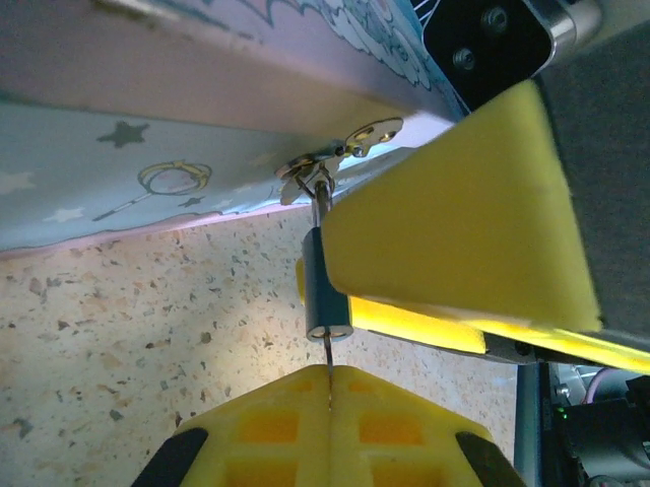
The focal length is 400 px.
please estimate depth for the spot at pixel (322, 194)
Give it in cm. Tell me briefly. About 10.6 cm from the camera.
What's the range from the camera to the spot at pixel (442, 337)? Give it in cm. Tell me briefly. That's 12.3 cm.
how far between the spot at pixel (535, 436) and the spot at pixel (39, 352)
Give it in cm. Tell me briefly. approx 36.8 cm
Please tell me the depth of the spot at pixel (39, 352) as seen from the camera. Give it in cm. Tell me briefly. That's 8.0 cm.
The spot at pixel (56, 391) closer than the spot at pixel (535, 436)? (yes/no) Yes
